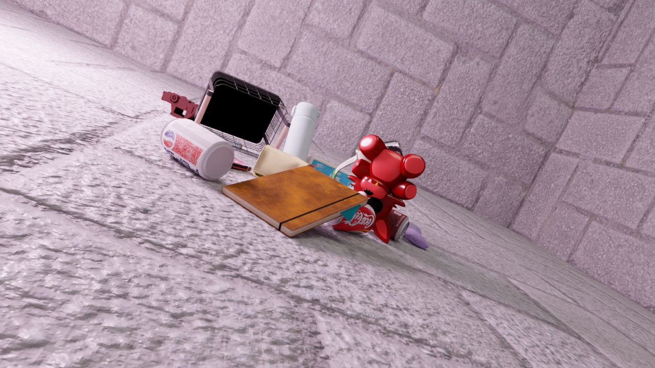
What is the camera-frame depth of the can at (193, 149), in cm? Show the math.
Edge pixels: (165, 125), (229, 169)
Physical span across the line of sight ≈ 14.4 cm
Span in pixels = sqrt((229 - 165)^2 + (169 - 125)^2) = 78 px
Focal length ≈ 470 px
Distance = focal length * physical span / span in pixels = 470 * 14.4 / 78 = 86.8 cm
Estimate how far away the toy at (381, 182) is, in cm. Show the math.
Edge pixels: (395, 145), (363, 231)
Physical span across the line of sight ≈ 20.3 cm
Span in pixels = sqrt((395 - 363)^2 + (231 - 145)^2) = 92 px
Distance = focal length * physical span / span in pixels = 470 * 20.3 / 92 = 103.7 cm
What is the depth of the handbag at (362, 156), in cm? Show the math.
Edge pixels: (331, 174), (401, 149)
Physical span across the line of sight ≈ 18.1 cm
Span in pixels = sqrt((401 - 331)^2 + (174 - 149)^2) = 74 px
Distance = focal length * physical span / span in pixels = 470 * 18.1 / 74 = 115.0 cm
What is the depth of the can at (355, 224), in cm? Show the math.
Edge pixels: (333, 228), (373, 209)
Physical span across the line of sight ≈ 8.9 cm
Span in pixels = sqrt((373 - 333)^2 + (228 - 209)^2) = 44 px
Distance = focal length * physical span / span in pixels = 470 * 8.9 / 44 = 95.1 cm
